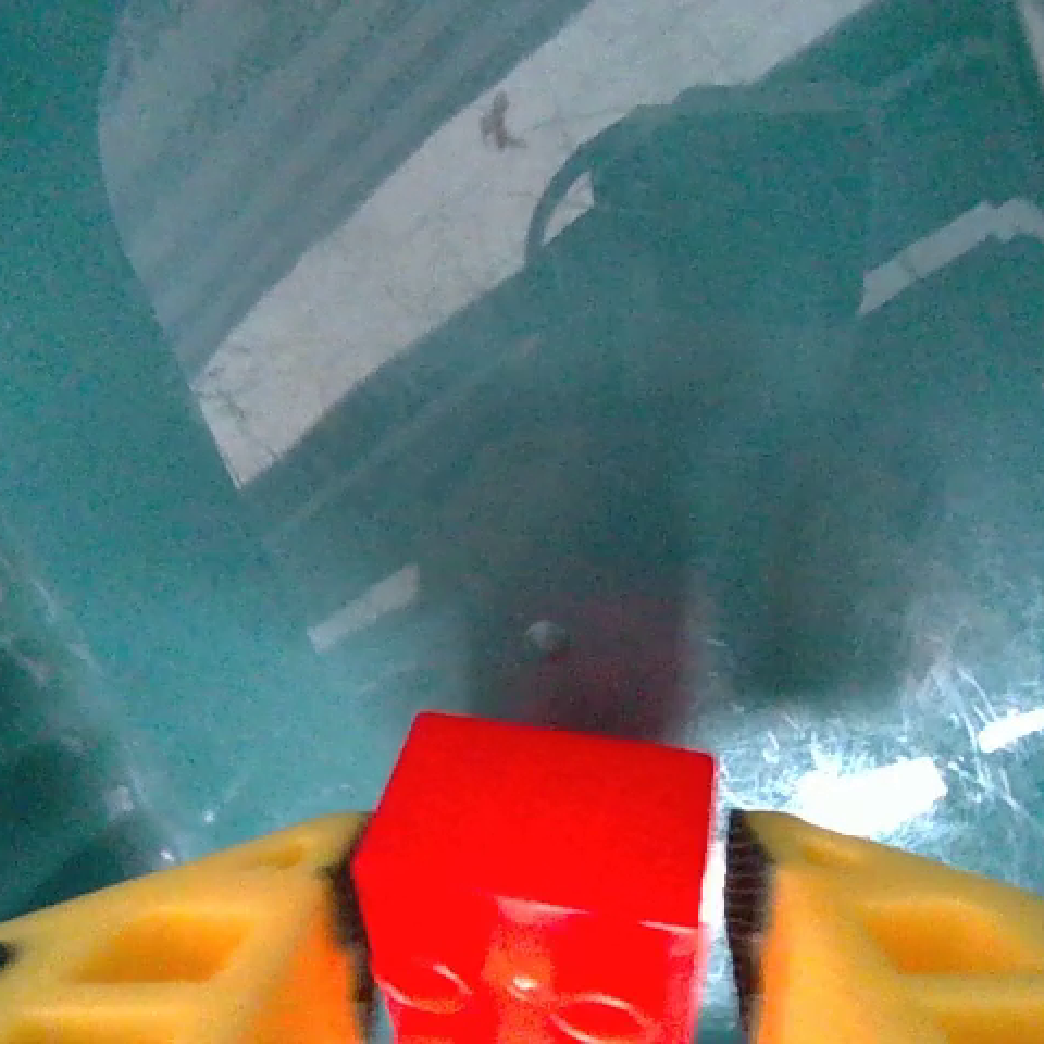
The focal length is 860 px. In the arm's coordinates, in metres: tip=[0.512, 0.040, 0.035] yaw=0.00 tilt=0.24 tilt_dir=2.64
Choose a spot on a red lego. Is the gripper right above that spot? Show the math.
Red lego: pixel (529, 868)
Spot straight below the gripper: (556, 854)
Error right in the picture ≈ 0.001 m
Error up in the picture ≈ 0.011 m
Picture right, in the arm's axes = (cos(yaw), sin(yaw)) = (cos(0.00), sin(0.00)) = (1.000, 0.000)
Picture up, in the arm's axes = (-sin(yaw), cos(yaw)) = (0.000, 1.000)
Move = error right × picture right + error up × picture up = 0.001 × (1.000, 0.000) + 0.011 × (0.000, 1.000) = (0.001, 0.011) m
Target = tip + move = (0.512, 0.040) + (0.001, 0.011) = (0.513, 0.051) m
Length of the move = √(0.001² + 0.011²) = 0.011 m
Lined up (within 0.02 m)? 0.011 < 0.02, so yes
